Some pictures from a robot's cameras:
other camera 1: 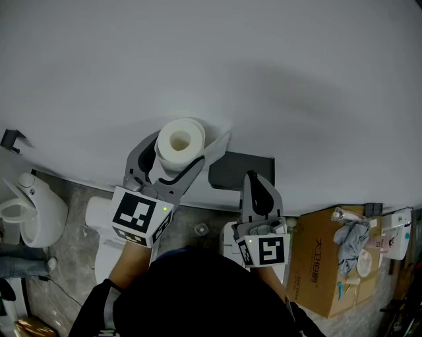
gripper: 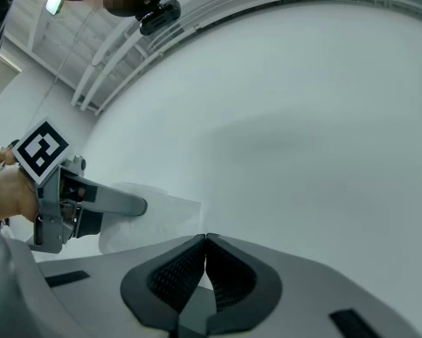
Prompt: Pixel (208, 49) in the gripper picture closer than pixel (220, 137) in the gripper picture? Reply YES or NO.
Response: NO

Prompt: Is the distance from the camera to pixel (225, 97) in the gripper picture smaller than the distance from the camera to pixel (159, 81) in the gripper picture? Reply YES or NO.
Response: YES

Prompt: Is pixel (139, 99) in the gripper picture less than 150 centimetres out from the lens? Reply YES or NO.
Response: YES

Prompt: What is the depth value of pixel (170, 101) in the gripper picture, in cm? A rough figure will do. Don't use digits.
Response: forty-three centimetres

